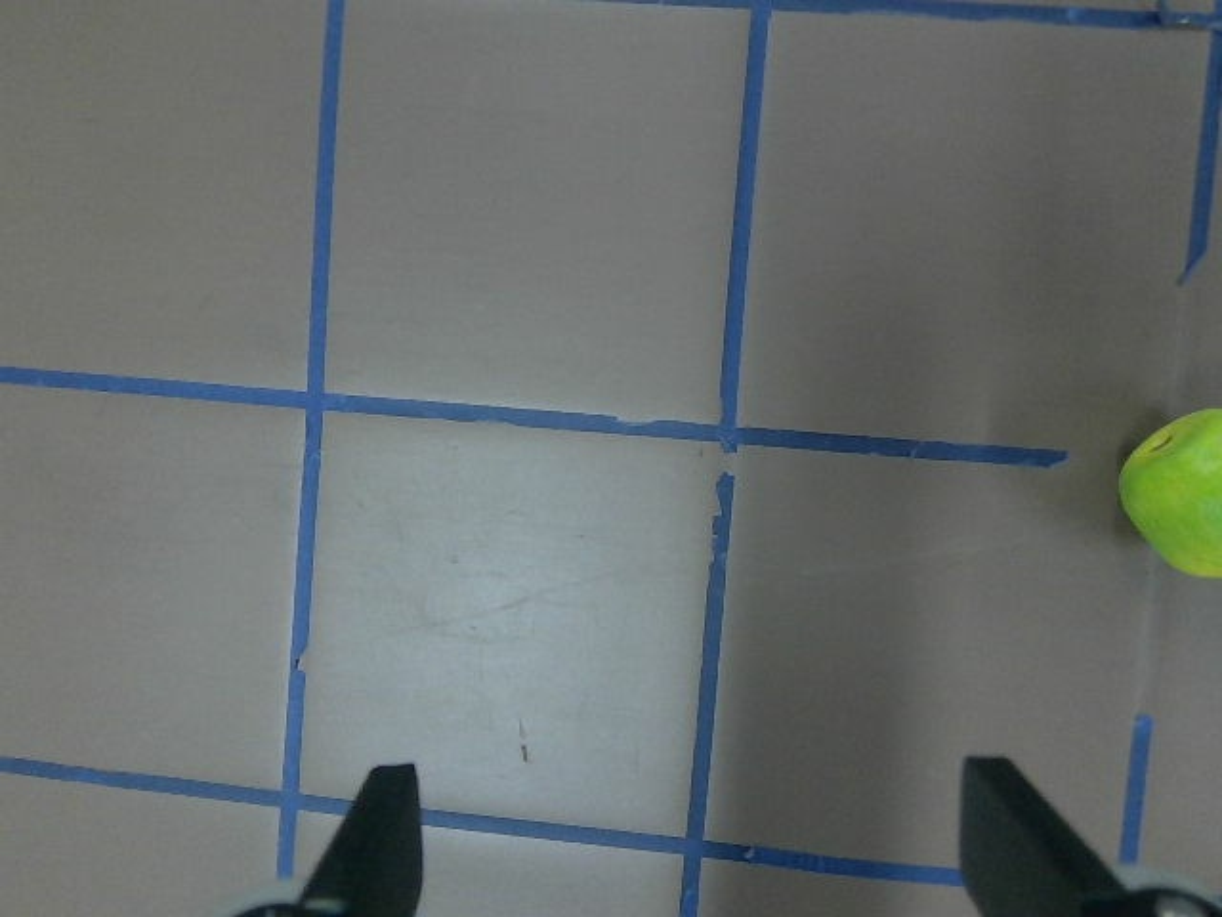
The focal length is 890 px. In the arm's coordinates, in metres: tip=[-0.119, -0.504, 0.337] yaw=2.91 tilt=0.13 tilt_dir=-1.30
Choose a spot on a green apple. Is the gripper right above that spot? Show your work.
Green apple: at (1173, 472)
Spot straight below the gripper: (680, 561)
Offset right in the image ≈ 0.237 m
Offset up in the image ≈ 0.047 m
Image right, in the arm's axes = (cos(yaw), sin(yaw)) = (cos(2.91), sin(2.91)) = (-0.973, 0.230)
Image up, in the arm's axes = (-sin(yaw), cos(yaw)) = (-0.230, -0.973)
Move = offset right × image right + offset up × image up = 0.237 × (-0.973, 0.230) + 0.047 × (-0.230, -0.973) = (-0.241, 0.009) m
New position = tip + move = (-0.119, -0.504) + (-0.241, 0.009) = (-0.360, -0.495) m
Distance to move = √((-0.241)² + 0.009²) = 0.241 m
Lined up (within 0.02 m)? 0.241 ≥ 0.02, so no
